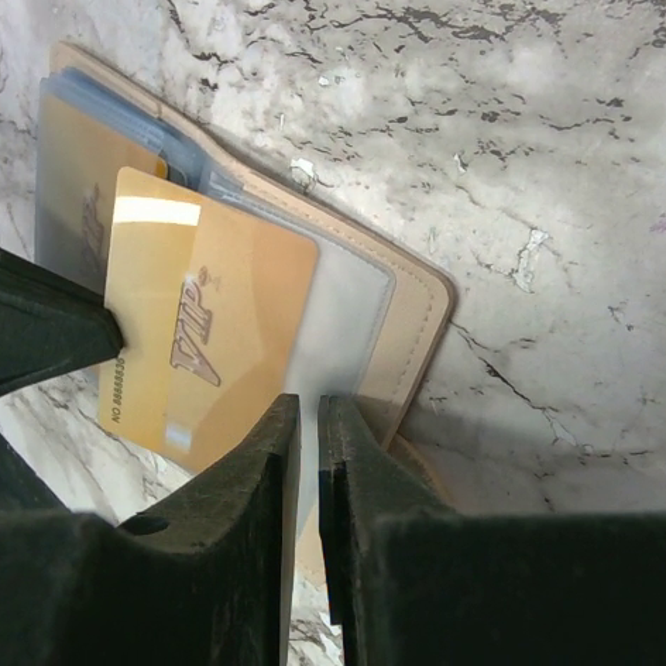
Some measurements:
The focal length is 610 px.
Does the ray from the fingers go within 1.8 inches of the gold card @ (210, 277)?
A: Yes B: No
A
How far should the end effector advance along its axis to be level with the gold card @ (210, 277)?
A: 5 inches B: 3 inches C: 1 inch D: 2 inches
C
